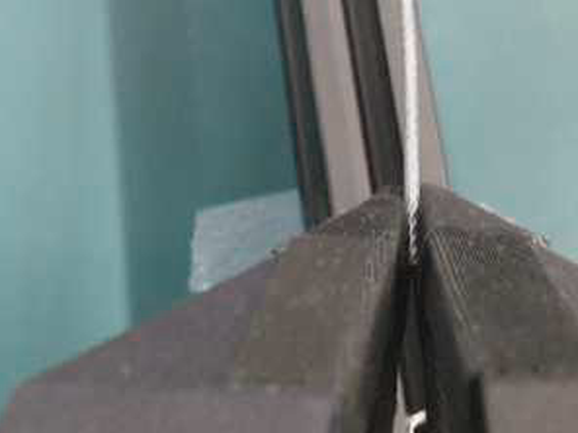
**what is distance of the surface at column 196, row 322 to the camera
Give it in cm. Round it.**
8 cm

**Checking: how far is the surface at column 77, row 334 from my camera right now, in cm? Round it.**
15 cm

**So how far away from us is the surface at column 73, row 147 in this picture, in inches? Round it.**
9 in

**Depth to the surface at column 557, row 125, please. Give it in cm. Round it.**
24 cm

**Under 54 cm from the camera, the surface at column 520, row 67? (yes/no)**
Yes

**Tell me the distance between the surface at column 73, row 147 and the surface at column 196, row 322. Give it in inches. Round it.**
6 in

